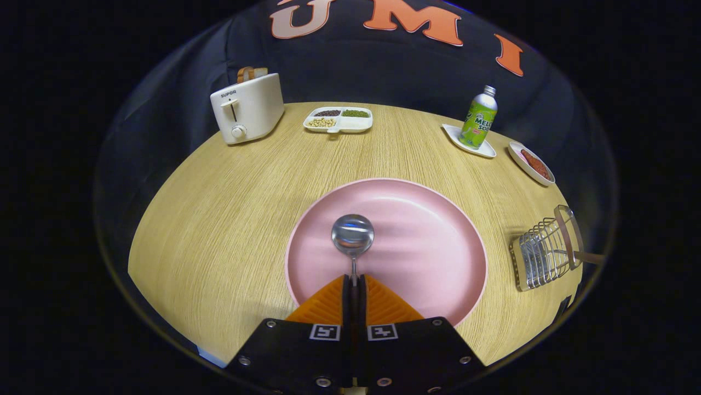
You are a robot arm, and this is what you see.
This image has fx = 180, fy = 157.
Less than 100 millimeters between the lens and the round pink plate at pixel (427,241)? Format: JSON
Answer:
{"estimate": false}
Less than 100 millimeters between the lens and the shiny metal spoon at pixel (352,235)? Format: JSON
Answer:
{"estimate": false}
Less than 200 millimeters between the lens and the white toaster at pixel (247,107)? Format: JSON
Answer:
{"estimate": false}
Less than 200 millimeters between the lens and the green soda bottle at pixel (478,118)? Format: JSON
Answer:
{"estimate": false}
